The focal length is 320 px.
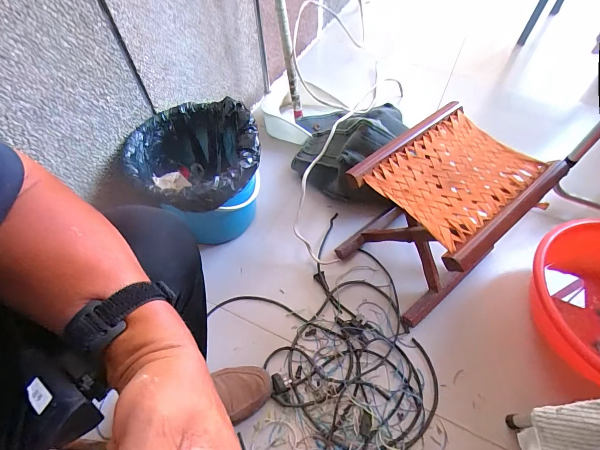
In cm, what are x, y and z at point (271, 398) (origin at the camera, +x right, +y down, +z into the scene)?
(-5.7, 34.3, 63.9)

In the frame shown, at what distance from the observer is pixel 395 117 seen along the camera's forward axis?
101.8 cm

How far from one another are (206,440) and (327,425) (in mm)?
515

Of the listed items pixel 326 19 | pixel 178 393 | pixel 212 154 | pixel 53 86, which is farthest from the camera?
pixel 326 19

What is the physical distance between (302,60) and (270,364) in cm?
111.2

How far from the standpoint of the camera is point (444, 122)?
0.64m

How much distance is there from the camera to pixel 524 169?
0.56 metres

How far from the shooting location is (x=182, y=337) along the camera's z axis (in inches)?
9.29

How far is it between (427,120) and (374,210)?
0.28 m

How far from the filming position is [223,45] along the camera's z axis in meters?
0.96

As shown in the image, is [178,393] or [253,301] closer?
[178,393]

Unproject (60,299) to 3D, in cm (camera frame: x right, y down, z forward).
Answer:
(-17.8, 5.6, 24.1)

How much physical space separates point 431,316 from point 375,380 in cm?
18.5

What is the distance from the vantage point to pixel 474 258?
1.584 ft

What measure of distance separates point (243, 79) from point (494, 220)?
882 millimetres

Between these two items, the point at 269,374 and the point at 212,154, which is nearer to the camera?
the point at 269,374

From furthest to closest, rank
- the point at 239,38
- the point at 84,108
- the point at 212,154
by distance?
the point at 239,38, the point at 212,154, the point at 84,108

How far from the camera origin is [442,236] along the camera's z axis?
0.51 metres

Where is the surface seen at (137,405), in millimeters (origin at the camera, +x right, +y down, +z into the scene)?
(-88, 98, 175)

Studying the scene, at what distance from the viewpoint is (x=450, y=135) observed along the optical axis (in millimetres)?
617

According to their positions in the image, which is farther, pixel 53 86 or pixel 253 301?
pixel 253 301

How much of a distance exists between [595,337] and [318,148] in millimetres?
758

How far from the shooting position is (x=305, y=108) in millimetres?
1112
